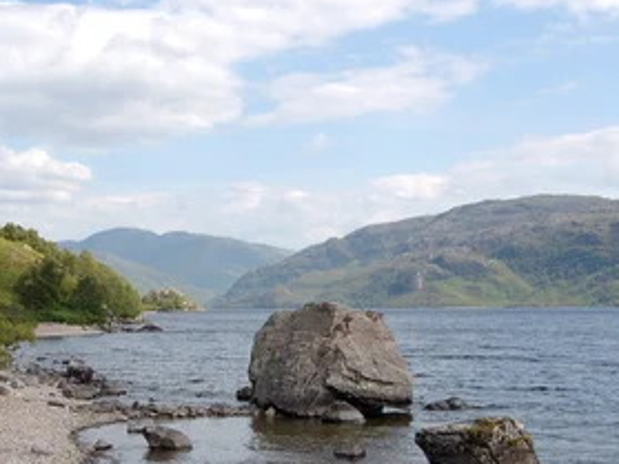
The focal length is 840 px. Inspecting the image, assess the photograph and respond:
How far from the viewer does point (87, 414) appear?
54639 millimetres

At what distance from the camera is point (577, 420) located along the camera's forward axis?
2114 inches

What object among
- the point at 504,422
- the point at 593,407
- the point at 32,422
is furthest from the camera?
the point at 593,407

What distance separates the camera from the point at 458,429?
3763 cm

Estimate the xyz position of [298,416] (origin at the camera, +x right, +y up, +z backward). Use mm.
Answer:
(-711, -11972, -53467)

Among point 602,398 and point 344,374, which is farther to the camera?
point 602,398

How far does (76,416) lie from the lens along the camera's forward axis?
53.5 meters

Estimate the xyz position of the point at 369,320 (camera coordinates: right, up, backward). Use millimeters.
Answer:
(4012, -5994, -55710)

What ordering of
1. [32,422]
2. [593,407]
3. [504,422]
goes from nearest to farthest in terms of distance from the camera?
[504,422], [32,422], [593,407]

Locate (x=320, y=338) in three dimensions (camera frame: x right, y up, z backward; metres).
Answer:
(0.73, -7.03, -54.46)

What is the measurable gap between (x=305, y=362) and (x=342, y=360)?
2.64m

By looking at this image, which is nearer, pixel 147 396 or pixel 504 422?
pixel 504 422

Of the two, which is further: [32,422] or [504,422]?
[32,422]

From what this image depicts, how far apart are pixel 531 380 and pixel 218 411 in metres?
35.4

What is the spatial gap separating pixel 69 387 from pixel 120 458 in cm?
2851

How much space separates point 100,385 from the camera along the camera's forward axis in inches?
2751

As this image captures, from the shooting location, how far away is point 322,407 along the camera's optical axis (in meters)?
53.0

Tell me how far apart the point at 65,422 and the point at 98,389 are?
16964 mm

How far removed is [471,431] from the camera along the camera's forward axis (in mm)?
37034

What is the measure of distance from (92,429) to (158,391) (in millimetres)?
20253

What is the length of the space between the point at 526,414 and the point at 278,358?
17612 millimetres

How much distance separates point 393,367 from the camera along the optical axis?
5542cm

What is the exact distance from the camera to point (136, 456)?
41057mm
